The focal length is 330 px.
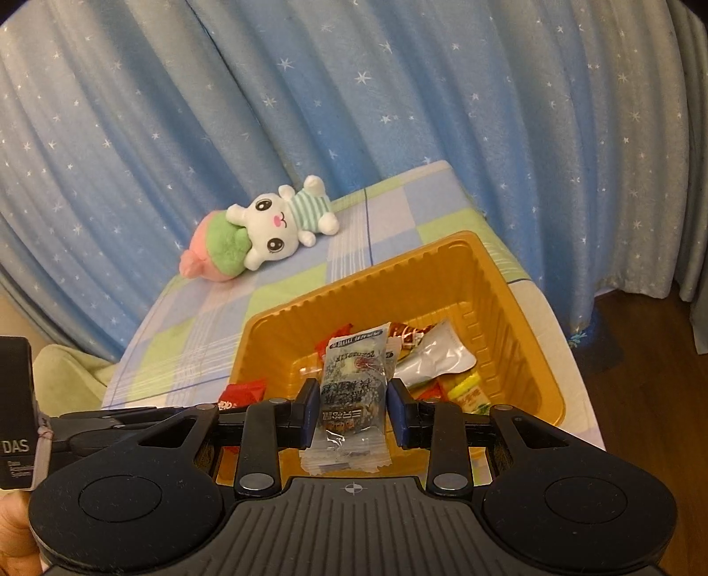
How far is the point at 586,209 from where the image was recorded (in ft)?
2.177

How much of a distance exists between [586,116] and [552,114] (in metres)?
0.168

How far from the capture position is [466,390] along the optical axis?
0.255 m

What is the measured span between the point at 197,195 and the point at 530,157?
0.873 metres

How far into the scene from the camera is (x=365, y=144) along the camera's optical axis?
0.675 meters

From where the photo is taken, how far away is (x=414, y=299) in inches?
13.50

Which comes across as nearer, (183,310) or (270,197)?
(270,197)

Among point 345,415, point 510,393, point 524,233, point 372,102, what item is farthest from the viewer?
point 524,233

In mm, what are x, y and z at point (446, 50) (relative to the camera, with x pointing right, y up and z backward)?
(203, 557, -543)

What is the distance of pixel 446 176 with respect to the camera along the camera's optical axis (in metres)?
0.559

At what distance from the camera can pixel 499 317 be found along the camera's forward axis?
0.240 metres

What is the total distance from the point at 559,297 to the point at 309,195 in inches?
34.26

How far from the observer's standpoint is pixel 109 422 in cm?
16.6

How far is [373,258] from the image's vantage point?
0.466m

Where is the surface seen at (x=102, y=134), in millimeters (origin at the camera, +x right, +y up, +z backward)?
(-667, 457, -603)

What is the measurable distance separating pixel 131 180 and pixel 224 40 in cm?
45.3

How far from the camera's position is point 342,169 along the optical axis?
755 millimetres

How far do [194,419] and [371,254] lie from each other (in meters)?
0.418

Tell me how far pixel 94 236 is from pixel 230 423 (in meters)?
1.129

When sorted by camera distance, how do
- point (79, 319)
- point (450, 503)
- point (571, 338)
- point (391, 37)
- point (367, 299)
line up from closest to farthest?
point (450, 503), point (367, 299), point (391, 37), point (571, 338), point (79, 319)

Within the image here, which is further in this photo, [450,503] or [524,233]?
[524,233]

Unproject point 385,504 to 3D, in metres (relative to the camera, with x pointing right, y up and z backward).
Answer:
(0.006, -0.035, -0.052)
